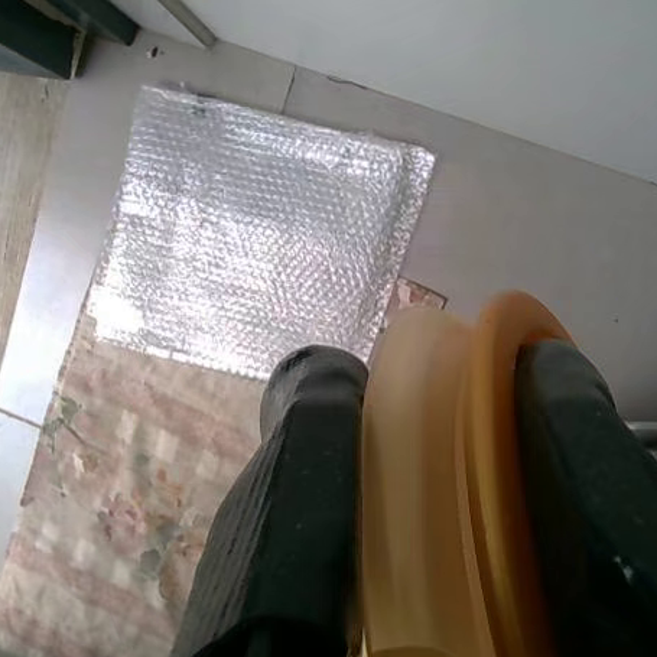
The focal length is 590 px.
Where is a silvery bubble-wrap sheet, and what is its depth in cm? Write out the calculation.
Pixel: (263, 231)
Endpoints: (114, 210), (396, 276)
Size in the image = √((396 − 114)² + (276 − 210)²) = 290 px
Actual size ≈ 32.8 cm
Distance = focal length × actual size ÷ size in the image = 590 × 32.8 ÷ 290 = 66.7 cm
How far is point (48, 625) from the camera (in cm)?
75.4
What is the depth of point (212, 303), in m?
0.65
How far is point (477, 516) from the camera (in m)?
0.07
